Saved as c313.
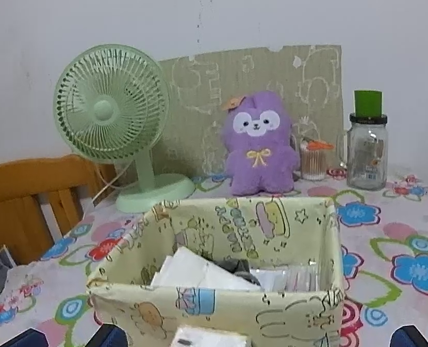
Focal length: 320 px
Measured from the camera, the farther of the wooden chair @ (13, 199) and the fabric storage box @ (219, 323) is the wooden chair.
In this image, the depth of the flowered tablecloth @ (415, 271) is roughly 12 in.
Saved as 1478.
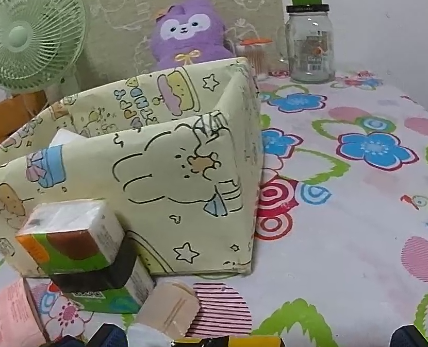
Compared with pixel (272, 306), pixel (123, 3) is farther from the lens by 17 in.
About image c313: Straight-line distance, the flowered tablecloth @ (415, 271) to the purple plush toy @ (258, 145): 14 in.
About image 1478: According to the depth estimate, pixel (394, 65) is 24 in from the camera.
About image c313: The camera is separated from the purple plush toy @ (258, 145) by 23 in.
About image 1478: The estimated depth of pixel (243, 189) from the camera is 6 in.
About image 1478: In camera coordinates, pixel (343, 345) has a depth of 5 in.
